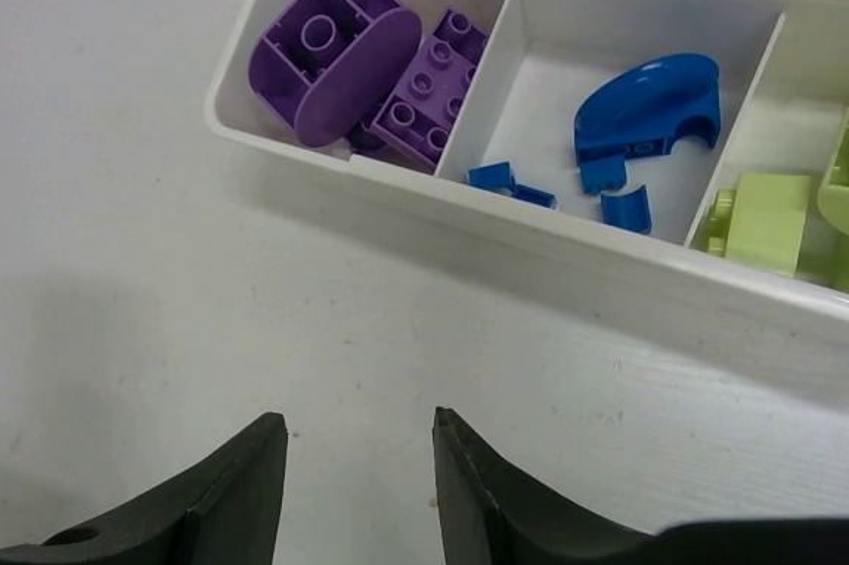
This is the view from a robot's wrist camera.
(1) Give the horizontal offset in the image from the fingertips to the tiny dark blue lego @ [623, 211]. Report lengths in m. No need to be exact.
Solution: Right 0.10 metres
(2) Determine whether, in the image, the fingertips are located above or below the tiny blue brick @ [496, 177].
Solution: Below
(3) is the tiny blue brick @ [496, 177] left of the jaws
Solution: No
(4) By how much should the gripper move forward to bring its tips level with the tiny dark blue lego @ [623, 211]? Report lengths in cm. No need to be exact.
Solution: 9 centimetres
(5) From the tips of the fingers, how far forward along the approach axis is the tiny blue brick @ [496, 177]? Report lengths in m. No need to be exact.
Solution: 0.11 metres
